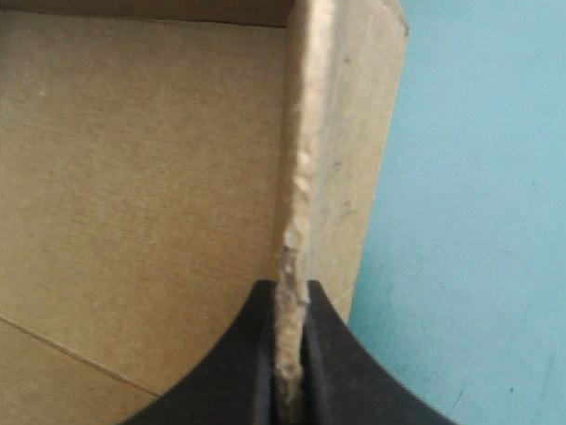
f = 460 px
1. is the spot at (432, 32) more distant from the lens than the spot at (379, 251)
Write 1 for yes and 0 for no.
1
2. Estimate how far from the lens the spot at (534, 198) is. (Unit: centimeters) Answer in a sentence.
The spot at (534, 198) sits about 39.9 cm away.
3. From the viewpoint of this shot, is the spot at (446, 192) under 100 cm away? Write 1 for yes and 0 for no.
1
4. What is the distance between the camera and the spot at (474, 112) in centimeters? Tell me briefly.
Maybe 43.1 cm.
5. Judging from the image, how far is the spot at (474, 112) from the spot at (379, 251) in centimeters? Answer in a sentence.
It comes to 16.2 cm.
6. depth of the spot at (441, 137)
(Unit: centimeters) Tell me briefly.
Roughly 42.9 cm from the viewpoint.
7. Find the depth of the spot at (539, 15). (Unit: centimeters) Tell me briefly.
Depth: 45.4 cm.
